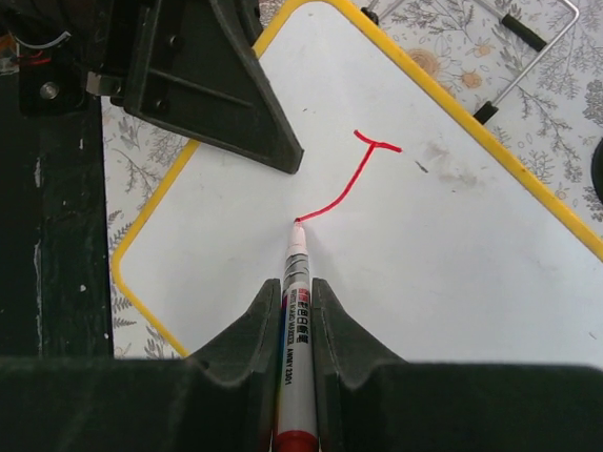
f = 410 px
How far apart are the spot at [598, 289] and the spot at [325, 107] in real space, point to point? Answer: approx. 0.139 m
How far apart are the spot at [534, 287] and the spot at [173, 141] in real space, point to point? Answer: approx. 0.356 m
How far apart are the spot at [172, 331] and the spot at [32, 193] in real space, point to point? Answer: approx. 0.278 m
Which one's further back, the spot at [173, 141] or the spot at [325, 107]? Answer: the spot at [173, 141]
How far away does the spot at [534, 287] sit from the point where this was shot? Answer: approx. 0.176 m
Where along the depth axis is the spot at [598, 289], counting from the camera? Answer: approx. 0.168 m
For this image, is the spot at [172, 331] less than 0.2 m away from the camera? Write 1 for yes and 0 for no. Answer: 0
